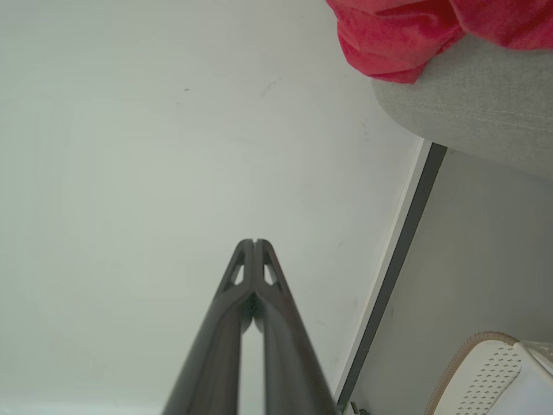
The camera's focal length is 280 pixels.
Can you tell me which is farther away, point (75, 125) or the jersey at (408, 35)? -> point (75, 125)
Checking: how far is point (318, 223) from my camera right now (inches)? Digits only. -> 28.2
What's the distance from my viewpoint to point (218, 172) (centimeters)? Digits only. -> 63.5
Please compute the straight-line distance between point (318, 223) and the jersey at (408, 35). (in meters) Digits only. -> 0.537
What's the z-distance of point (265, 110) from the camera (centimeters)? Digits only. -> 60.1
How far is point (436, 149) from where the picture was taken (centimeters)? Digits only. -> 66.6
